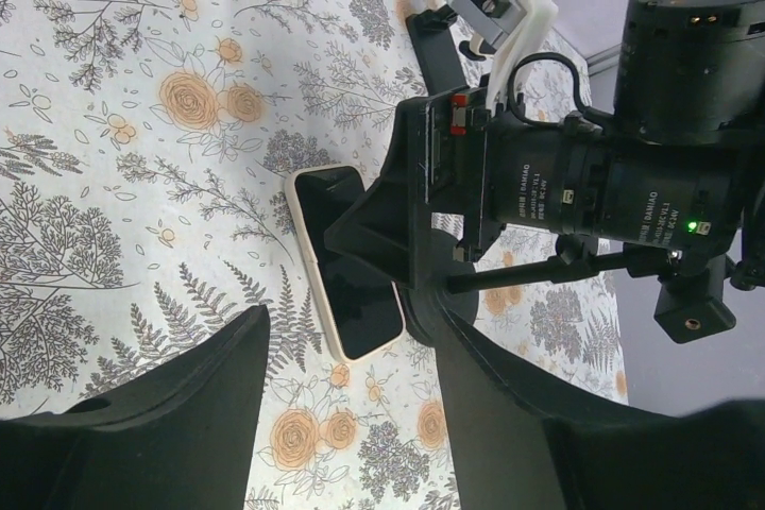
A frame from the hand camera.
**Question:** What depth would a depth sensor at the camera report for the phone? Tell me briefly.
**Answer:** Its depth is about 0.354 metres.

